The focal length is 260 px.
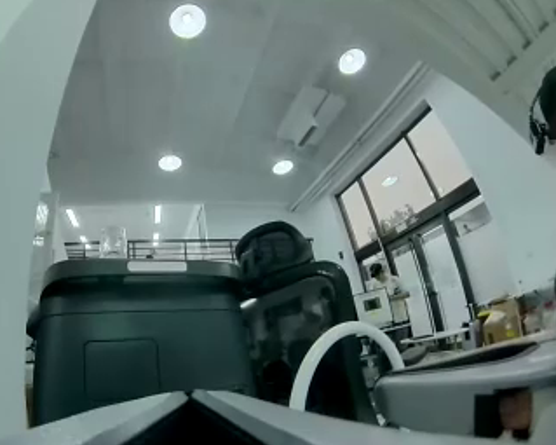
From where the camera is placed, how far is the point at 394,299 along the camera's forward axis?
12.761 feet

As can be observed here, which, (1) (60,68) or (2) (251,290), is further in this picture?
(2) (251,290)

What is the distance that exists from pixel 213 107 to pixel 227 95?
1.252 ft

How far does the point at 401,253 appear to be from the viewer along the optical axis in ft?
19.877

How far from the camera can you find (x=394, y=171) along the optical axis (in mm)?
6347

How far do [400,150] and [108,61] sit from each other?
611.3 cm

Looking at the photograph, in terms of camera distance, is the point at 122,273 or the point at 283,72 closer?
the point at 122,273

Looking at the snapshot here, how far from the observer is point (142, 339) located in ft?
1.514

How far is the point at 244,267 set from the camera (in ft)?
2.824

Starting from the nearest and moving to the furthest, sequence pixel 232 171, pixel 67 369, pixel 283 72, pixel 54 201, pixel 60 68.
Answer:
1. pixel 67 369
2. pixel 60 68
3. pixel 54 201
4. pixel 283 72
5. pixel 232 171

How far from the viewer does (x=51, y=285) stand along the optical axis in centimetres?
39.2

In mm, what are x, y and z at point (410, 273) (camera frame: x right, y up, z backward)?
(2896, -991, -5820)

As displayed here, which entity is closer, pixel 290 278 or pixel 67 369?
pixel 67 369

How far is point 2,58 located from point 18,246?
10.12 inches

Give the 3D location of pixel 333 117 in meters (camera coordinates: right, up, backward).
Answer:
(1.283, 2.279, -6.044)

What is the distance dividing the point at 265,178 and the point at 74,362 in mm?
7160

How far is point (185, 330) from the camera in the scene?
53.0cm

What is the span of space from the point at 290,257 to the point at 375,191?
645.5cm

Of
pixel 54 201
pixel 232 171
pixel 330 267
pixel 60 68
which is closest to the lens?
pixel 60 68

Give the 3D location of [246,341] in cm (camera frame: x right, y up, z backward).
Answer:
(-6.9, -31.0, -65.5)

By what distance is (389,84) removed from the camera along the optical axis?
5.692m

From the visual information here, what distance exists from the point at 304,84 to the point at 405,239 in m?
3.841

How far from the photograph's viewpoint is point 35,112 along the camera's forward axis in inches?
12.06
